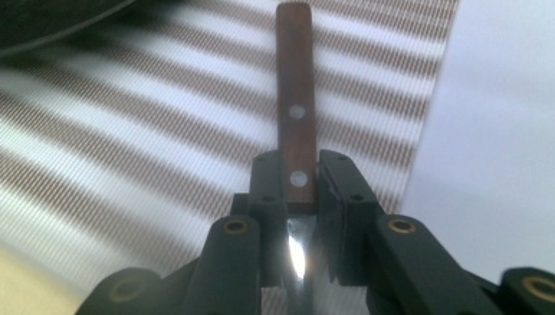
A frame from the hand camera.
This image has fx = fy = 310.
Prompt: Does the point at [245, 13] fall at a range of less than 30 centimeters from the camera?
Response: yes

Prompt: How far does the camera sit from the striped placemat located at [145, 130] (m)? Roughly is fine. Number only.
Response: 0.13

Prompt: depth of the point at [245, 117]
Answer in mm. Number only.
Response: 127

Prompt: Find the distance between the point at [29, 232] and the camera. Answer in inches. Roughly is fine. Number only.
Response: 4

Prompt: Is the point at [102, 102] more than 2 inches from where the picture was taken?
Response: yes

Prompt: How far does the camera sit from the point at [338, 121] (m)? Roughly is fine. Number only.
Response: 0.12

